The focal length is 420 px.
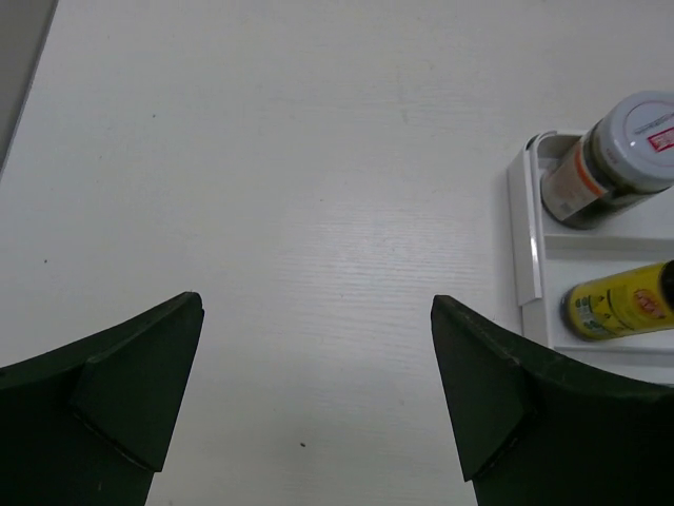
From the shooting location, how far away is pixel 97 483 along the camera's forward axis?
0.281 feet

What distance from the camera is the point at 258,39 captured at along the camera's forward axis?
41.1cm

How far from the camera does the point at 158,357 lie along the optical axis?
114mm

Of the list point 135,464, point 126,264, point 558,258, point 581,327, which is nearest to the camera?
point 135,464

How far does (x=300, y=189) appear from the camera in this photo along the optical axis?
1.195ft

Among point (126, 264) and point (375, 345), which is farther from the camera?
point (126, 264)

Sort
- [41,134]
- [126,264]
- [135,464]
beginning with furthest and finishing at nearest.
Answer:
[41,134] > [126,264] > [135,464]

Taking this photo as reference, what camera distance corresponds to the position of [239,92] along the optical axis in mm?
395

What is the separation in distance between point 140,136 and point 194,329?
0.310 m

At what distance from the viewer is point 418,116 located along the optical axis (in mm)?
378

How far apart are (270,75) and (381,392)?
30.7 cm

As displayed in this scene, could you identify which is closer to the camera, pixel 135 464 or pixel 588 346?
pixel 135 464

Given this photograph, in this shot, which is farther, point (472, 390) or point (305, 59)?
point (305, 59)

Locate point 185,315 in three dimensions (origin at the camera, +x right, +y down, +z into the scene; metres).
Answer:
(-0.047, 0.019, 0.135)

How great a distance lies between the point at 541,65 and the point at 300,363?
13.79 inches

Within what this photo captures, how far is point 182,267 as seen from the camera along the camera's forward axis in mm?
350

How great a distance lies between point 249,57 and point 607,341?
1.315ft

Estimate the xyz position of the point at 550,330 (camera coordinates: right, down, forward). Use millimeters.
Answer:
(151, 50, 280)

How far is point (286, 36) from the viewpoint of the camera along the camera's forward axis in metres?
0.410

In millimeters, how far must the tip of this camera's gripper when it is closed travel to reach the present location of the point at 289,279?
195

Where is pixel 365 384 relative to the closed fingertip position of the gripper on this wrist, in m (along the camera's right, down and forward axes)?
(0.034, 0.081, 0.168)

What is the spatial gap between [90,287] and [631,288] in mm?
398

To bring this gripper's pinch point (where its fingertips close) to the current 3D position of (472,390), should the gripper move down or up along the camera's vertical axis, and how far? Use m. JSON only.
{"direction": "down", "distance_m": 0.018}

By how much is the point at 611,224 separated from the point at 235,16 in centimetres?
40.3

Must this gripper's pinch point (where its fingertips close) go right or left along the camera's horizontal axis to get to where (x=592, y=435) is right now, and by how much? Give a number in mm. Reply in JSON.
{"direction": "right", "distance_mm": 43}

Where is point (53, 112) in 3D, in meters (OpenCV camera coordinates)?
(-0.271, -0.142, 0.401)

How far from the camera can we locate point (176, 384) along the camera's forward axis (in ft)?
0.416
